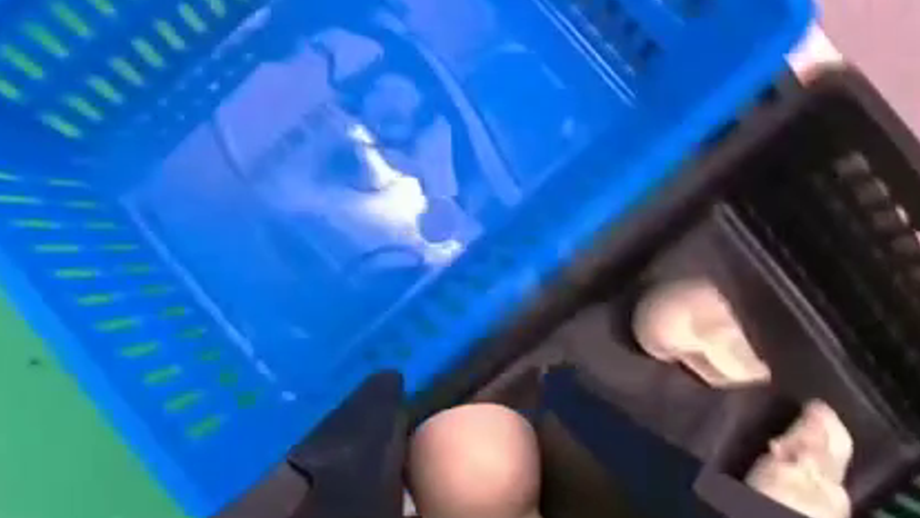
Where, right or left, would the cream skull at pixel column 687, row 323 be in a top-bottom flipped copy of the picture? Format: JSON
=> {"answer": "right"}
After a horizontal flip (left swapped with right), which half of the image would the cream skull be in, left or right? Format: JSON
=> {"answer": "left"}
